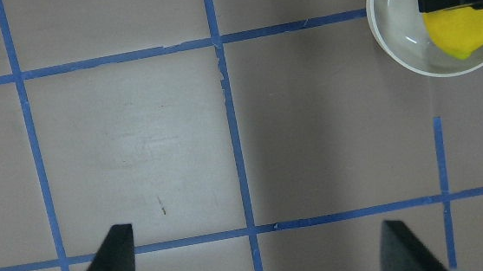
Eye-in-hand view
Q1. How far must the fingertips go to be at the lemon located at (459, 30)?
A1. 350 mm

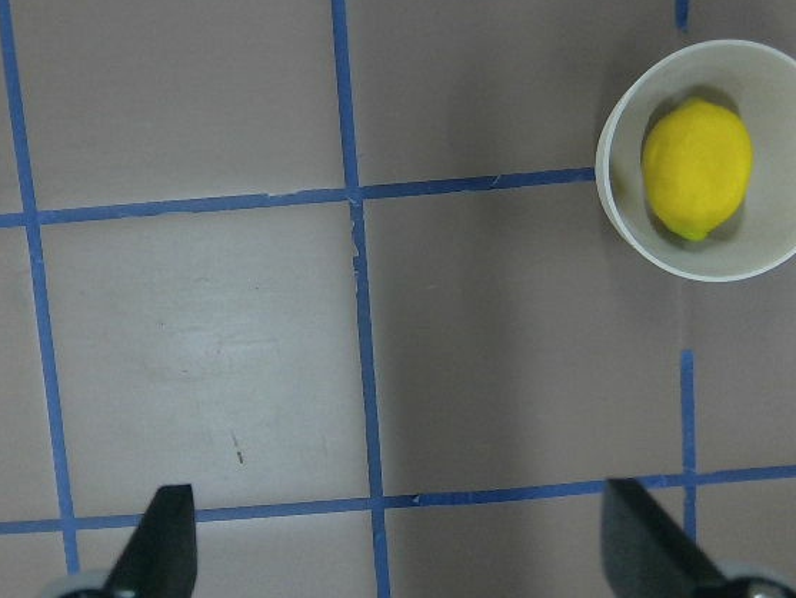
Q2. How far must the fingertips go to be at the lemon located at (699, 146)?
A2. 365 mm

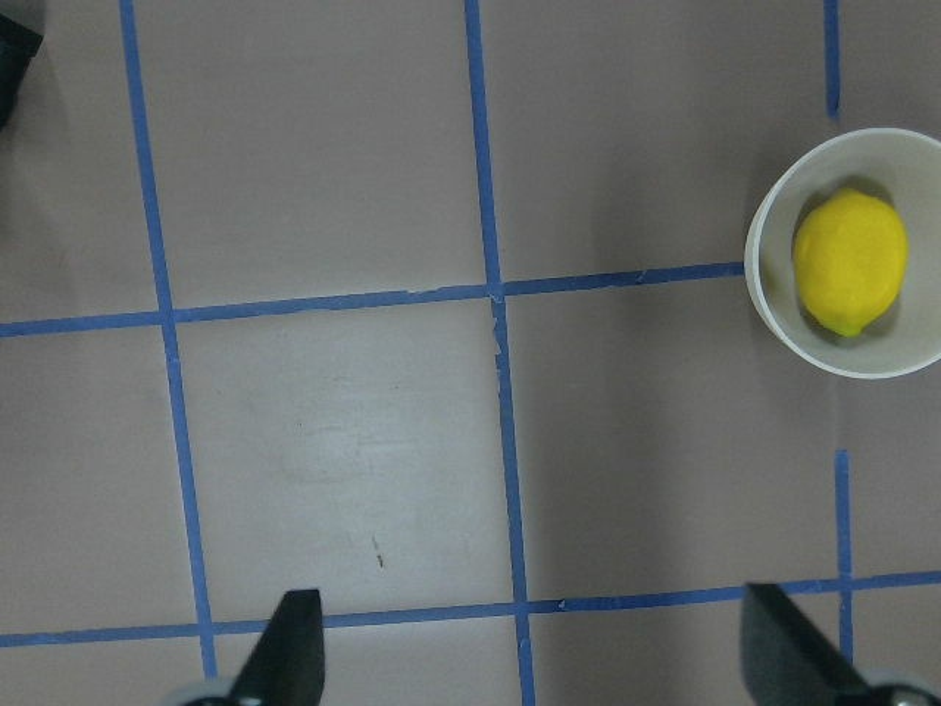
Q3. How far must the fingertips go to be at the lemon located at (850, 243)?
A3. 365 mm

